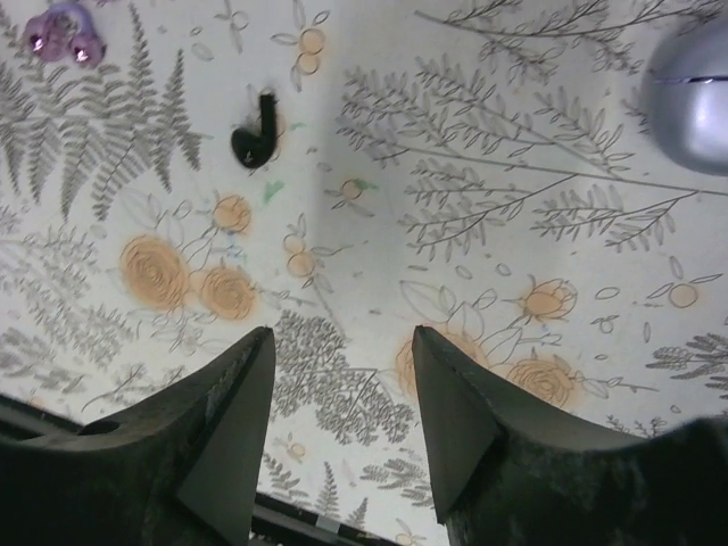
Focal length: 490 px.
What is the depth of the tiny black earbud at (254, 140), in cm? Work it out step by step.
Physical span ≈ 2.5 cm
Edge pixels: (240, 161), (275, 112)
Span in the image = sqrt((275 - 240)^2 + (161 - 112)^2) = 60 px
Distance = focal length * physical span / span in the image = 490 * 2.5 / 60 = 20.4 cm
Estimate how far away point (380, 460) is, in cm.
24.5
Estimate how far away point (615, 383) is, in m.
0.20
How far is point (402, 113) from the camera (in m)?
0.19
